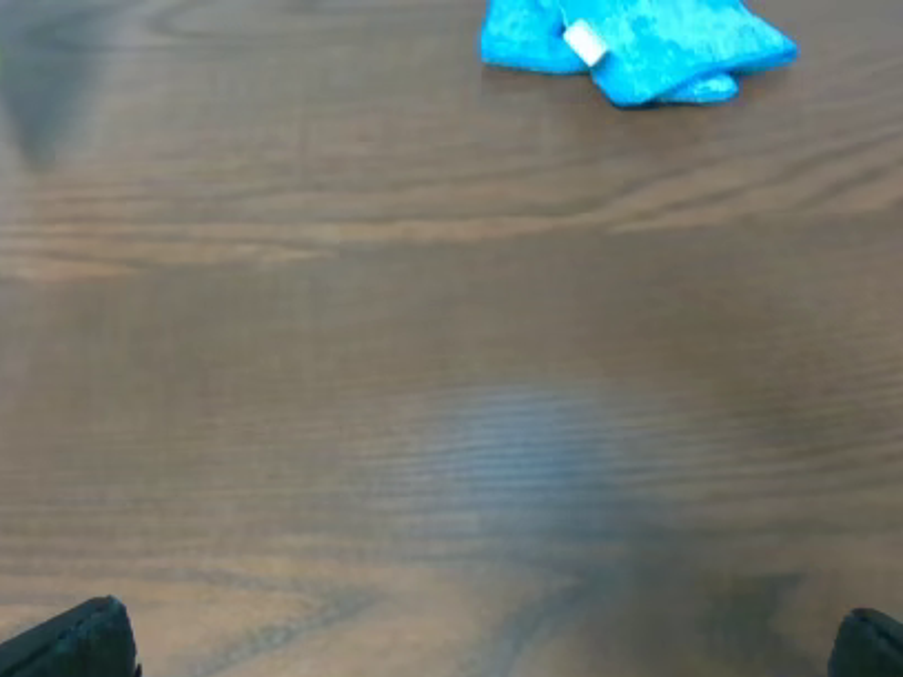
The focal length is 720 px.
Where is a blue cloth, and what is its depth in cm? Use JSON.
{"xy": [682, 43], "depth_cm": 38.9}
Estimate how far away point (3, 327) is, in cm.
37.0
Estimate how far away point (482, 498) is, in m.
0.30
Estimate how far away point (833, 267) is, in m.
0.34
